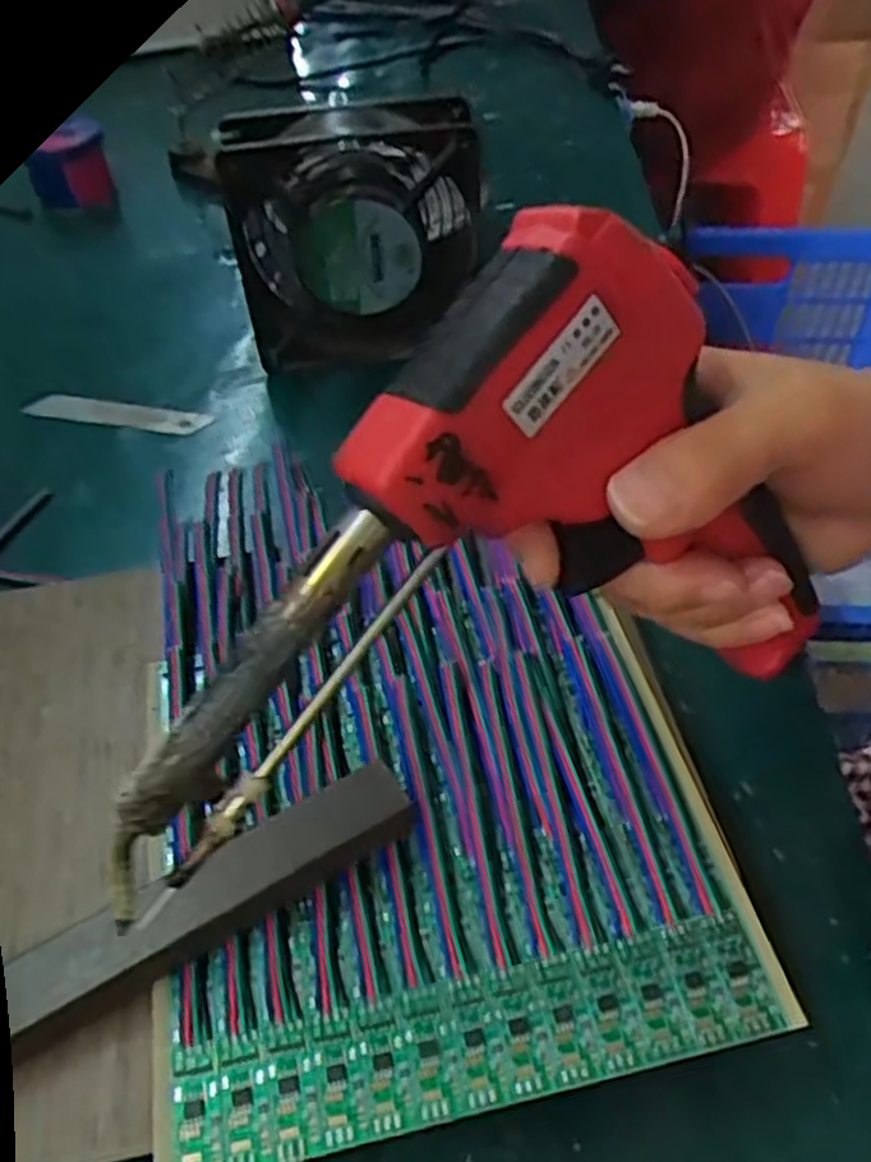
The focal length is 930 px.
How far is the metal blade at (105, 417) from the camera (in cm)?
48.5
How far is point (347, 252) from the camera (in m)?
0.45
